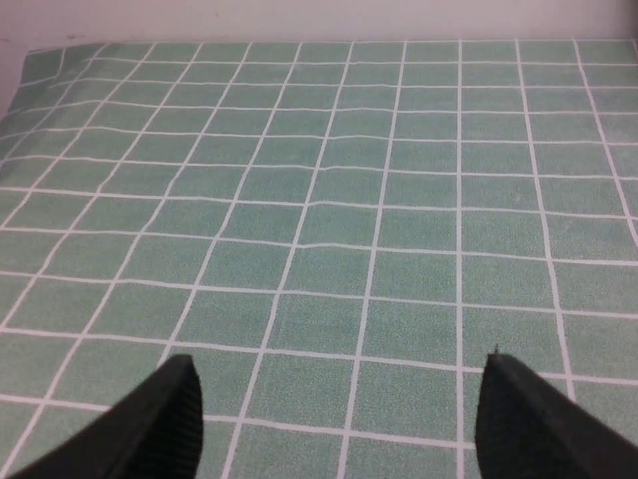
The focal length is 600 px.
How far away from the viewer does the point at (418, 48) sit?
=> 53.4 centimetres
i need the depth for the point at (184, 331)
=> 30.3 centimetres
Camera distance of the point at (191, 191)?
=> 39.4 centimetres
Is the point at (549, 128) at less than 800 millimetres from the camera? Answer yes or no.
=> yes
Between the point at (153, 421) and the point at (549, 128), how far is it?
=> 39.6 centimetres
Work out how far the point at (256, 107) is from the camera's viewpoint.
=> 47.4 centimetres
